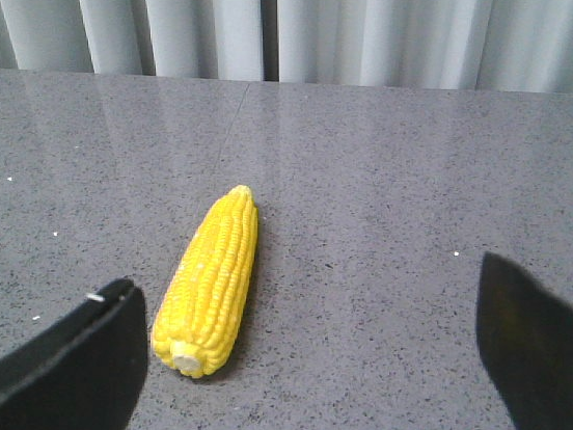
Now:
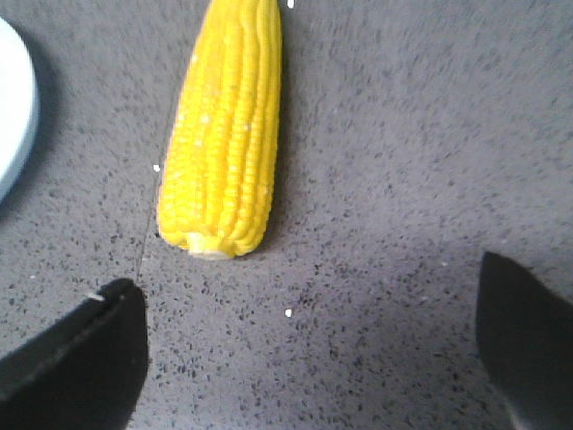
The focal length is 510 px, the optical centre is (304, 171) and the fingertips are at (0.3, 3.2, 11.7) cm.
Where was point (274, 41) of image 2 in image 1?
[252, 231]
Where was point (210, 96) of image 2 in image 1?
[206, 253]
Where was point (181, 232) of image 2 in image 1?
[170, 338]
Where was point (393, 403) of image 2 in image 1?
out of view
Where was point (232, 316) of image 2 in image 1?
[192, 426]
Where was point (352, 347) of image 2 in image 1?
out of view
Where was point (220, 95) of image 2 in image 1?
[213, 253]
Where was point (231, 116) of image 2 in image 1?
[218, 266]
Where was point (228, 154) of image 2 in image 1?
[213, 288]
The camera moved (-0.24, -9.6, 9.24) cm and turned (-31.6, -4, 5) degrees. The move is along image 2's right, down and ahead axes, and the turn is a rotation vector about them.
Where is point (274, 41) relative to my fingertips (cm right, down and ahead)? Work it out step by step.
Same point in image 1: (252, 231)
Lens distortion: small
Corrected for the turn = (252, 231) rotated by (31.6, 4, -5) degrees = (278, -62)
Shift in y = -62 - 41 = -103 px
Pixels from centre = -62 - 171 = -233 px
Depth = (focal length · move down - pixels from centre · move ahead) / shift = (510 · (-9.6) - (-233) · 9.24) / (-103) = (-4896 - (-2152.92)) / (-103) = -2743.08 / (-103) = 26.6 cm
Right of the camera = (x - centre x) · depth / focal length = (274 - 304) · 26.6 / 510 = -1.6 cm
Down from the camera = (y - centre y) · depth / focal length = (41 - 171) · 26.6 / 510 = -6.8 cm
From the fingertips = (right, down, depth) - fingertips = (-1.6, -6.8, 26.6) - (0.3, 3.2, 11.7) = (-1.9, -10.0, 14.9) cm
Between the fingers? no
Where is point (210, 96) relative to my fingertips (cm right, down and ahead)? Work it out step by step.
Same point in image 1: (206, 253)
Lens distortion: small
Corrected for the turn = (206, 253) rotated by (31.6, 4, -5) degrees = (233, -31)
Shift in y = -31 - 96 = -127 px
Pixels from centre = -31 - 171 = -202 px
Depth = (focal length · move down - pixels from centre · move ahead) / shift = (510 · (-9.6) - (-202) · 9.24) / (-127) = (-4896 - (-1866.48)) / (-127) = -3029.52 / (-127) = 23.9 cm
Right of the camera = (x - centre x) · depth / focal length = (210 - 304) · 23.9 / 510 = -4.4 cm
Down from the camera = (y - centre y) · depth / focal length = (96 - 171) · 23.9 / 510 = -3.5 cm
From the fingertips = (right, down, depth) - fingertips = (-4.4, -3.5, 23.9) - (0.3, 3.2, 11.7) = (-4.7, -6.7, 12.2) cm
Between the fingers? no
